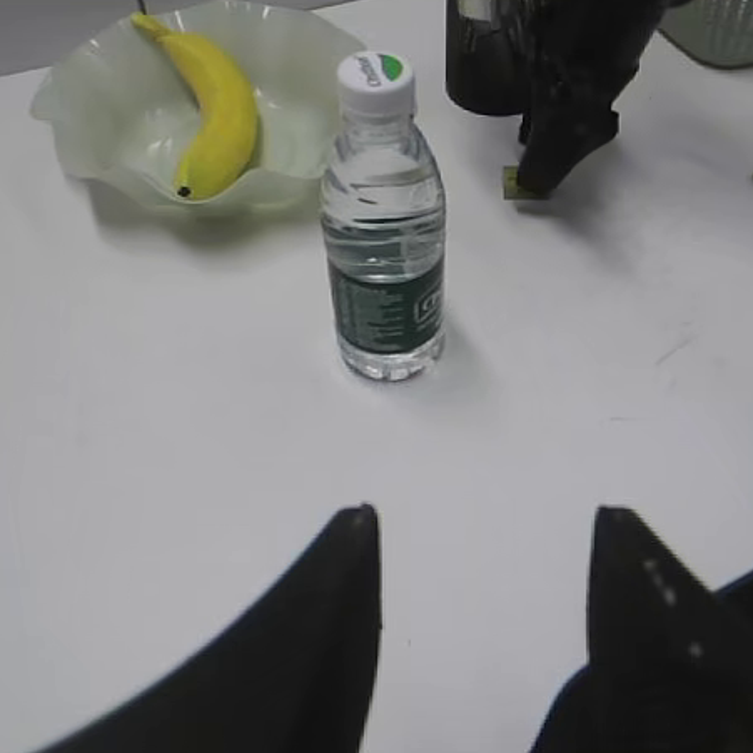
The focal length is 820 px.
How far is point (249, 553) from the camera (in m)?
0.38
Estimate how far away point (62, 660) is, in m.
0.34
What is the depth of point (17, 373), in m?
0.44
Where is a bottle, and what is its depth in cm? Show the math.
Pixel: (384, 196)
Edges: (323, 216), (444, 216)
Span in pixels = 444 - 323 = 121 px
Physical span ~ 5.5 cm
Depth = focal length * physical span / span in pixels = 820 * 5.5 / 121 = 37.3 cm
